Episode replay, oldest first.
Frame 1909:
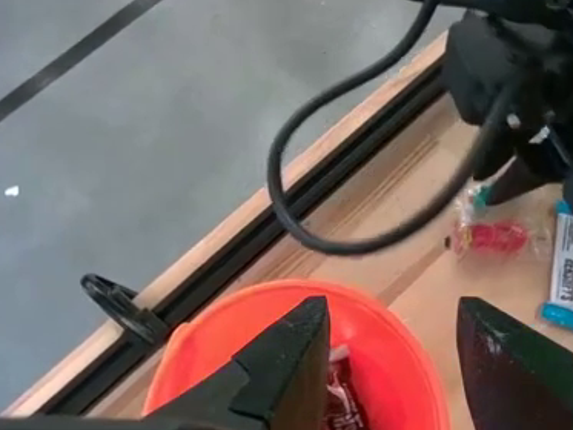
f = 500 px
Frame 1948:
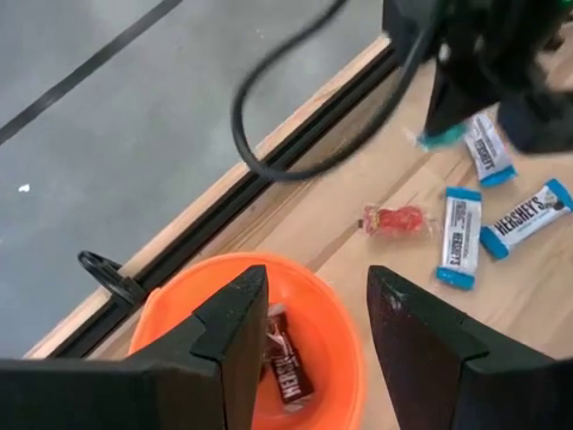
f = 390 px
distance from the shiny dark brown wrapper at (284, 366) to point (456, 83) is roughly 23cm
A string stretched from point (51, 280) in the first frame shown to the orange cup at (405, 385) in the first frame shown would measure 140cm.
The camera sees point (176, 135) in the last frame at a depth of 147cm.
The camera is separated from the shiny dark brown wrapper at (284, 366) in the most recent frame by 26cm.
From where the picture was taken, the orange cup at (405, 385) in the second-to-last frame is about 24cm away.
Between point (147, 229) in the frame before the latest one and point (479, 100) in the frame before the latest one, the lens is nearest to point (479, 100) in the frame before the latest one.
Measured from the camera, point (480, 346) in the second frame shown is 6cm away.
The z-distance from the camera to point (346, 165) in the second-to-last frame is 40cm.
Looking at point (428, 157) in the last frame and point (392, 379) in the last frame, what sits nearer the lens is point (392, 379) in the last frame.
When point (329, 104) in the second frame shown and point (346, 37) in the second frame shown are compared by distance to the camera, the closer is point (329, 104) in the second frame shown.
